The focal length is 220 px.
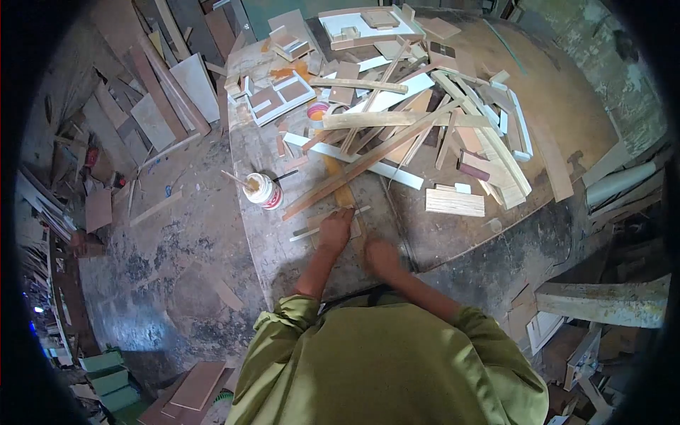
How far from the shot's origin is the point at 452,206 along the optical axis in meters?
0.552

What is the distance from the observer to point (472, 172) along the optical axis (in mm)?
546

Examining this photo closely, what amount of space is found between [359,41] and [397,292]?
0.918 m

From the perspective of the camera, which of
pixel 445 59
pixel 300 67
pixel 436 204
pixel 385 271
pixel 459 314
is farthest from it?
pixel 300 67

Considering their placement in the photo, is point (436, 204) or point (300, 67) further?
point (300, 67)

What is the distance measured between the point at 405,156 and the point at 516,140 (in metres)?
0.472

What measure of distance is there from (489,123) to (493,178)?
0.683 ft

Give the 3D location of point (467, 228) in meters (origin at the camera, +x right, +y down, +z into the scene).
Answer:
(0.338, 0.050, 0.546)

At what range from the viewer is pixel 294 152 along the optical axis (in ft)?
2.158

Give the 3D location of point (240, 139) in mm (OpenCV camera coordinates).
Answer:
(-387, -257, 689)

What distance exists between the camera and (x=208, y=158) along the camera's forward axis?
168.5cm

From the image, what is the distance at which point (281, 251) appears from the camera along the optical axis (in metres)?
0.606

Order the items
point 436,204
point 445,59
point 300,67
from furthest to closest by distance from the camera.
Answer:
point 300,67 > point 445,59 > point 436,204

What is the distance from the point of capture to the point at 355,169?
1.894 ft

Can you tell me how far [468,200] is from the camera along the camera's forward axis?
55.5 cm

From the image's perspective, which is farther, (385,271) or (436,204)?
(436,204)

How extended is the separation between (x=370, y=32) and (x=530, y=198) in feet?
2.974

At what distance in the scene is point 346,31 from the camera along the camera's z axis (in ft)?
2.220

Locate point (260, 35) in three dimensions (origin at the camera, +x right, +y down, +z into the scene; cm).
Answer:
(-80.3, -161.9, 139.3)

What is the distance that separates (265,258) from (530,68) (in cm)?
167.6

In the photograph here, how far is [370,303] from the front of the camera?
1.407ft

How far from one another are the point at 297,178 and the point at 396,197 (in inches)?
11.70
